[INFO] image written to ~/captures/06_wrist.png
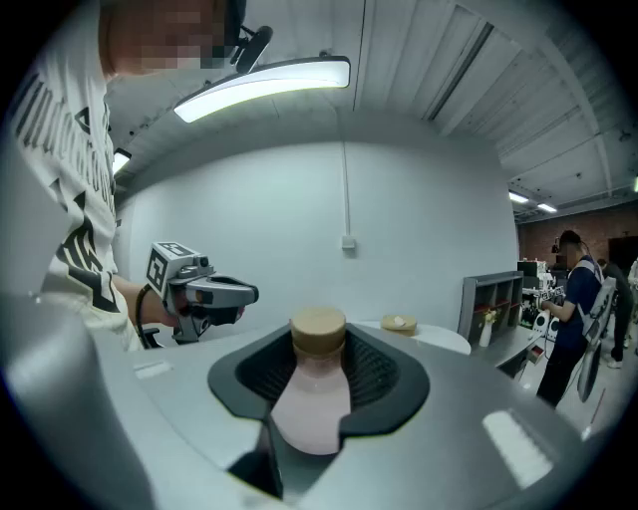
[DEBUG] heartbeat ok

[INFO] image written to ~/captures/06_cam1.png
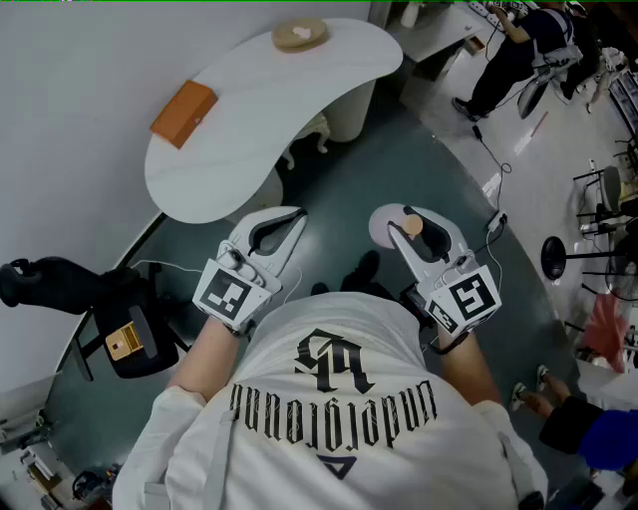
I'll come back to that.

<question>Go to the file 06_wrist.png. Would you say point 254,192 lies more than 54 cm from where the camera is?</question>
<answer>Yes.</answer>
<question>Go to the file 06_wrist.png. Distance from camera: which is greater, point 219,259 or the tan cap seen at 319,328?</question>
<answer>Point 219,259 is further.</answer>
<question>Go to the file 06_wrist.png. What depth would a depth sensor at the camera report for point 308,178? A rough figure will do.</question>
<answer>Roughly 114 cm from the viewpoint.</answer>
